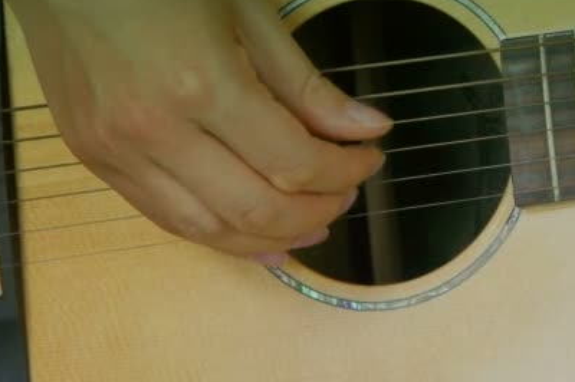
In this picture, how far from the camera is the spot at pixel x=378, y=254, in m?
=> 0.411
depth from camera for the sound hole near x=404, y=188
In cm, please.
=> 41.3
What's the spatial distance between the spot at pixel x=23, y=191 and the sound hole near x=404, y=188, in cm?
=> 13.5
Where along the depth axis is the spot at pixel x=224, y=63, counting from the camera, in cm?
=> 31.7
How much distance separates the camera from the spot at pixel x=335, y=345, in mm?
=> 389
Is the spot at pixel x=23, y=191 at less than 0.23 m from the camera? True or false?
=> false
